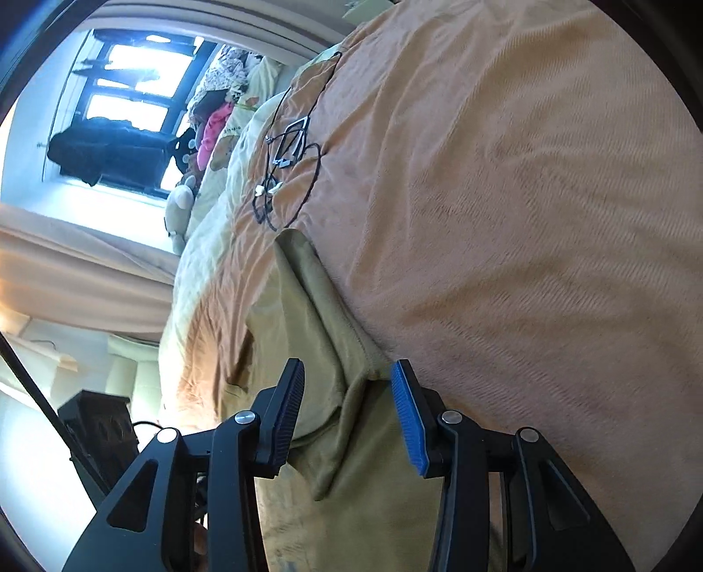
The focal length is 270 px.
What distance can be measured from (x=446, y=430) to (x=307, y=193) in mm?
329

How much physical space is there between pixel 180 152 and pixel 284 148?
134.0cm

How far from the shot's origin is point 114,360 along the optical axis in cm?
129.1

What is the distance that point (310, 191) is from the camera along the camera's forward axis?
0.33 meters

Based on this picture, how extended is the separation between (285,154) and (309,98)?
13.0 centimetres

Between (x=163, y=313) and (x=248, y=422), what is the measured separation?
1.69 metres

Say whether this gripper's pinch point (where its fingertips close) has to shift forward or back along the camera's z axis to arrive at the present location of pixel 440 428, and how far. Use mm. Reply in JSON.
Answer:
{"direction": "back", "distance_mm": 55}

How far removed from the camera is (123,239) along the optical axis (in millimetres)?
1013

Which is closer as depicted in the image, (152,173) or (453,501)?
(453,501)

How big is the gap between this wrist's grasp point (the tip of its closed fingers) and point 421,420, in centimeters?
5.6

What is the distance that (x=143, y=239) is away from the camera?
1108mm

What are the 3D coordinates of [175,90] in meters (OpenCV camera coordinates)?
(-1.101, -1.347, 1.166)

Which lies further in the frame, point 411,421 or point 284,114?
point 284,114

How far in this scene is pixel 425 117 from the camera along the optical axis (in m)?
0.18

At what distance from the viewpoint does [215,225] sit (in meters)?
0.85

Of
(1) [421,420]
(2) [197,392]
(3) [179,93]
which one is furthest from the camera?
(3) [179,93]

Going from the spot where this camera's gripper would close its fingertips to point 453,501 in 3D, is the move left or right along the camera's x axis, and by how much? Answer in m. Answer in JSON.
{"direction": "right", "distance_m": 0.022}

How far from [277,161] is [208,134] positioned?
37.79 inches

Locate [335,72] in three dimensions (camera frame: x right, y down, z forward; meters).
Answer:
(-0.024, -0.416, 0.391)

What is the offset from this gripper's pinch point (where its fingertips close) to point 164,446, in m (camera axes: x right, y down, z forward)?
(-0.052, 0.003, -0.070)

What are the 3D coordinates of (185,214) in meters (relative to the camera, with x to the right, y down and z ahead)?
(-0.796, -0.425, 1.177)

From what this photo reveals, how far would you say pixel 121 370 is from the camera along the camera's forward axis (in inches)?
50.40

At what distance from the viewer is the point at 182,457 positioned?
6.0 cm

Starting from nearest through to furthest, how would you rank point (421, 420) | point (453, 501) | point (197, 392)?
1. point (453, 501)
2. point (421, 420)
3. point (197, 392)

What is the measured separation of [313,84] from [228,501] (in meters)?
0.61

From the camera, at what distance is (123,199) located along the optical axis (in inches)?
53.16
